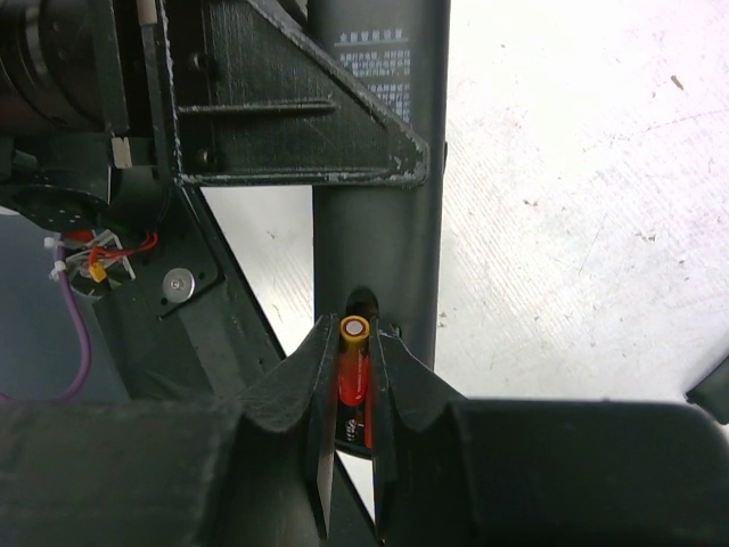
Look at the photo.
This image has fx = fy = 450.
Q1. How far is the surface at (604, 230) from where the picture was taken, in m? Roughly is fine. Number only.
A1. 0.31

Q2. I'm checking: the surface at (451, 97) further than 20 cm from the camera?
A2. Yes.

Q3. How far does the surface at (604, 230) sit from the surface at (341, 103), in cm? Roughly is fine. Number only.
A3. 24

